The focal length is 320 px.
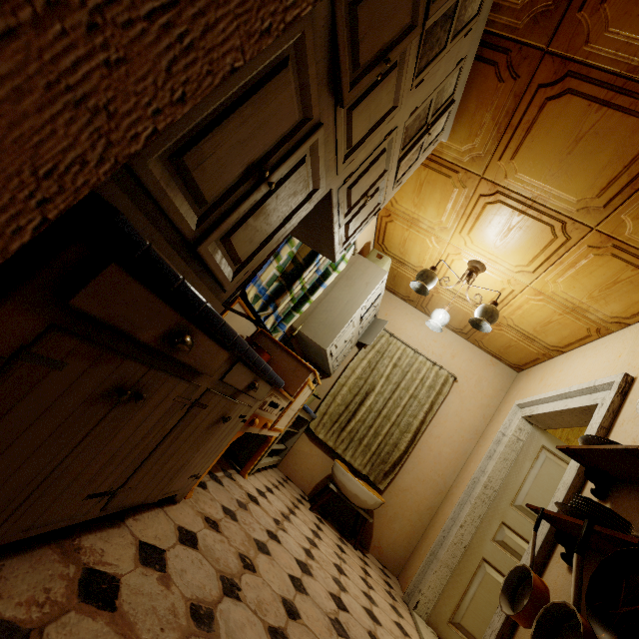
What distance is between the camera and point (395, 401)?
4.21 m

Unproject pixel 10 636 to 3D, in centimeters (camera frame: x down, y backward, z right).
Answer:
(69, -69, -67)

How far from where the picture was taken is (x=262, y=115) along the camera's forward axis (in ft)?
2.74

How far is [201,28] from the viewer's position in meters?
0.45

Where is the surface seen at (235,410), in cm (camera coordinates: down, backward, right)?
(43, -152, -40)

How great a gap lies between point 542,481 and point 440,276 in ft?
7.54

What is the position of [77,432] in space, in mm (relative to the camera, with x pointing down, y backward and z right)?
(263, -743, -563)

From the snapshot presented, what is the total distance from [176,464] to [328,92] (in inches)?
57.3

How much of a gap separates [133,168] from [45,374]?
17.1 inches

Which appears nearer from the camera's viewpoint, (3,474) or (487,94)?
(3,474)

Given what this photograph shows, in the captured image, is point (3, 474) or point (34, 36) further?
point (3, 474)

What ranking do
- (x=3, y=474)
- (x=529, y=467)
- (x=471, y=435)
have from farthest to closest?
(x=471, y=435) > (x=529, y=467) > (x=3, y=474)

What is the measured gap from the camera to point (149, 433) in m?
1.01

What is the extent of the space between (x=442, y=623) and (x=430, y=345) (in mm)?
2910

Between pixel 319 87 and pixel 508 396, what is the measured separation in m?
4.27

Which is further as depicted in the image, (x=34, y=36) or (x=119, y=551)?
(x=119, y=551)

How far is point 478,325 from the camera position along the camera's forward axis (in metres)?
2.89

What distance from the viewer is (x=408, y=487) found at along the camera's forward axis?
391 centimetres

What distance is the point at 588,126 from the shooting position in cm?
178

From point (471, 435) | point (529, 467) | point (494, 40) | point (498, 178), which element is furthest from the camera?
point (471, 435)

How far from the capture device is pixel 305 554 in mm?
2262

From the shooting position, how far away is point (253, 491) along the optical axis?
263 centimetres

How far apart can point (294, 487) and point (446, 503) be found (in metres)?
1.77
